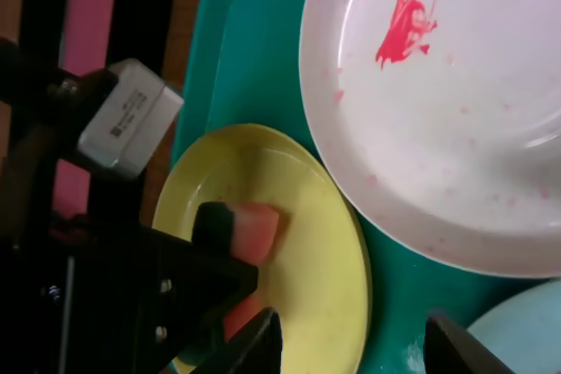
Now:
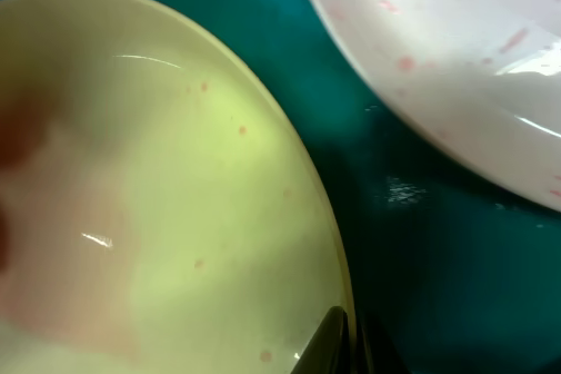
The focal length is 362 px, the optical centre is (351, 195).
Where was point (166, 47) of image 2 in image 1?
[292, 150]
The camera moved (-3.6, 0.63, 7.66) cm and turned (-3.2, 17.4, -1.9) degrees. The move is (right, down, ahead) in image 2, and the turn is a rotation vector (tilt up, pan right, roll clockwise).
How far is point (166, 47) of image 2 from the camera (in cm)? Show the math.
Same point in image 1: (292, 150)
Lens distortion: small
With the camera's turn undone = (292, 150) rotated by (3.2, -17.4, 1.9) degrees = (170, 119)
Shift in y = 119 − 47 = 72 px
Pixels from centre = 119 − 195 = -76 px
Depth = (focal length × move down − pixels from centre × move ahead) ÷ shift = (362 × 0.63 − (-76) × 7.66) ÷ 72 = (228.06 − (-582.16)) ÷ 72 = 810.22 ÷ 72 = 11.3 cm
